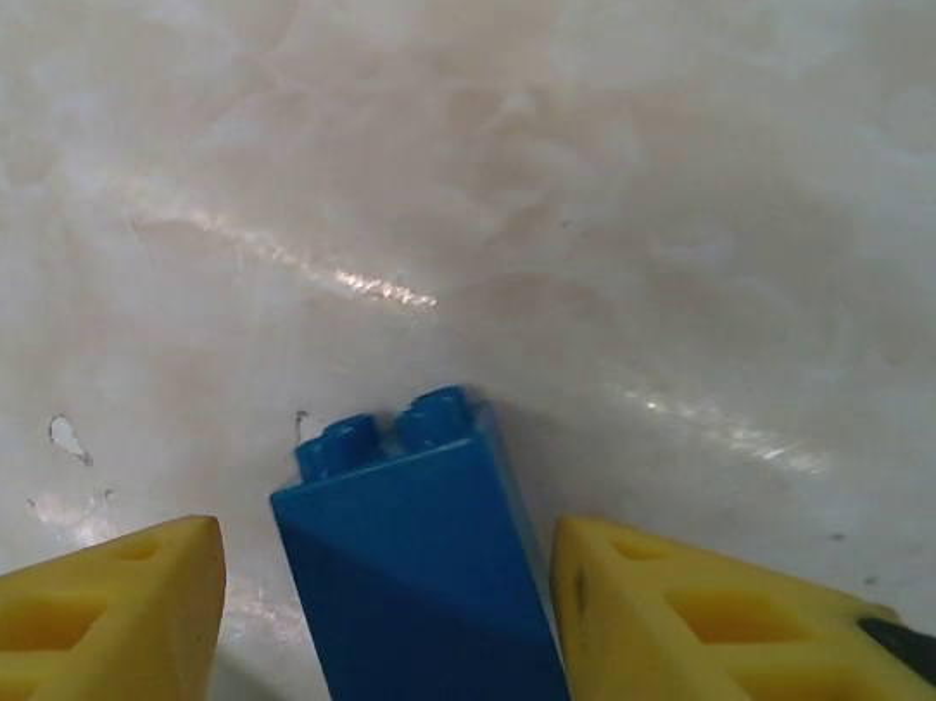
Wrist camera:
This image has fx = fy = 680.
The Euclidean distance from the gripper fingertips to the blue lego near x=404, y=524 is 0.005 meters.
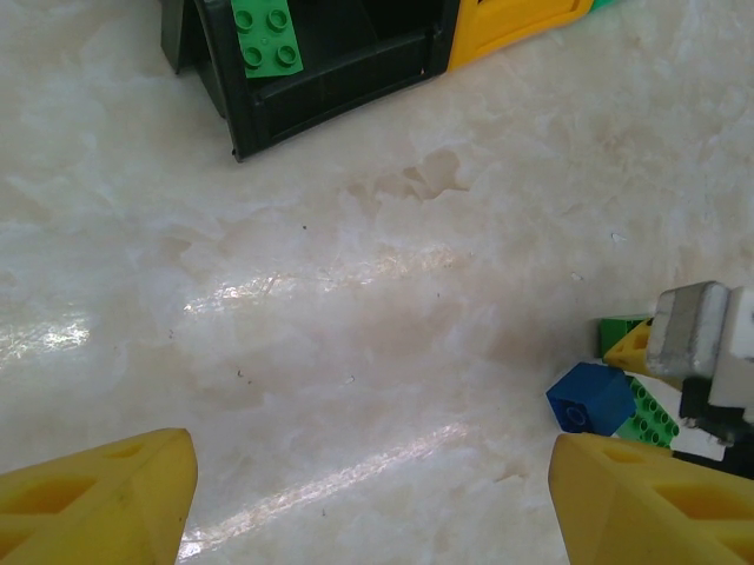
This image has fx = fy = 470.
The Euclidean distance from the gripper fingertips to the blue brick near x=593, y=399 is 0.222 meters.
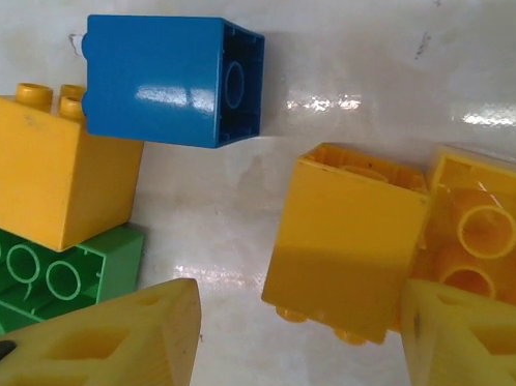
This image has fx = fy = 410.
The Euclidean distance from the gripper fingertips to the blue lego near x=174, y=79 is 0.061 meters.
